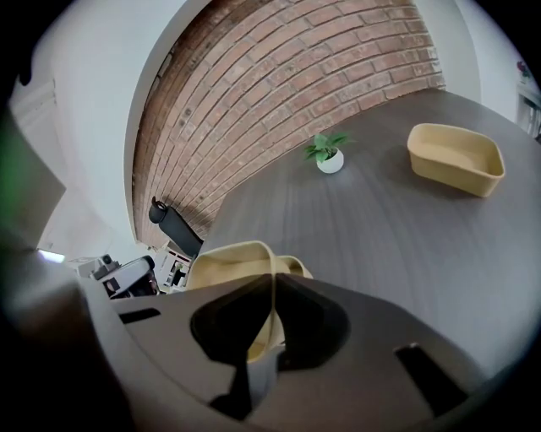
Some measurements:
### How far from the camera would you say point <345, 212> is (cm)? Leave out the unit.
20.7

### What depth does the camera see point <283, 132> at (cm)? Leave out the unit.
47.6

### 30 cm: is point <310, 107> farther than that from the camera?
yes

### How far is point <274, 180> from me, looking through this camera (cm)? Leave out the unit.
44.8

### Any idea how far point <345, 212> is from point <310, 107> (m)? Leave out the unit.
0.428

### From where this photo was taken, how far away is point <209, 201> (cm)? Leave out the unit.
87.3

